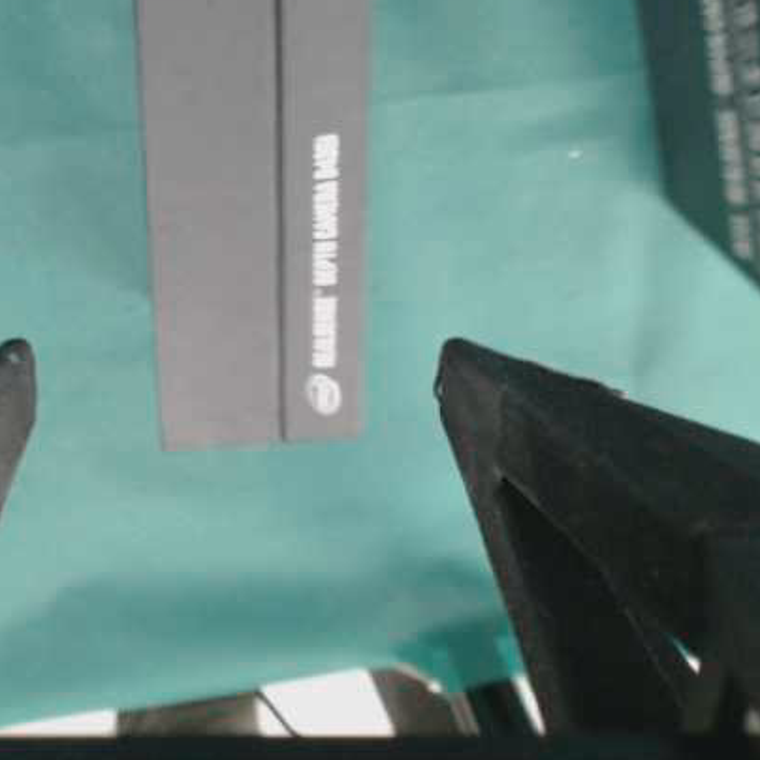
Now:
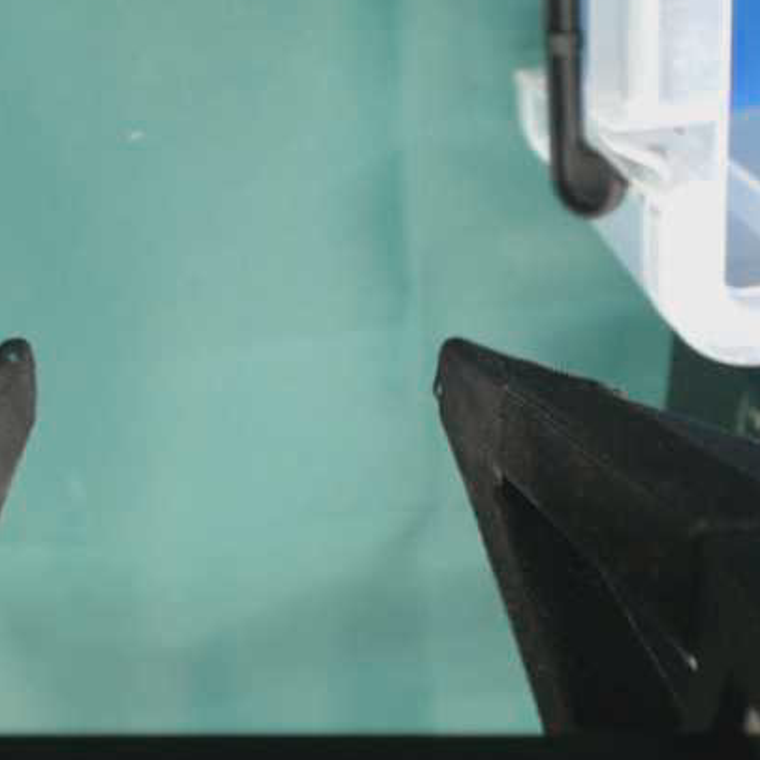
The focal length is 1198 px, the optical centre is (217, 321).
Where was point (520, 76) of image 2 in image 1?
out of view
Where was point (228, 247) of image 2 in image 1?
out of view
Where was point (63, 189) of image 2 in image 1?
out of view
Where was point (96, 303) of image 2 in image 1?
out of view
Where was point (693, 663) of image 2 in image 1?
on the gripper
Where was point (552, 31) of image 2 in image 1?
out of view
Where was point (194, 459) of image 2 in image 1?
out of view
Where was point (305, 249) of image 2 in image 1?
out of view
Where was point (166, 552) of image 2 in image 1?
out of view
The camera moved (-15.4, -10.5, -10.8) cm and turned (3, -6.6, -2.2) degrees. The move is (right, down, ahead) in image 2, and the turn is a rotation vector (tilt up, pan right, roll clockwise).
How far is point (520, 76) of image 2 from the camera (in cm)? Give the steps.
In image 1: out of view, so can't triangulate
Depth by eye: about 39.8 cm
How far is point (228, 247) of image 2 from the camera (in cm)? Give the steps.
In image 1: out of view, so can't triangulate
Depth by eye: about 42.4 cm
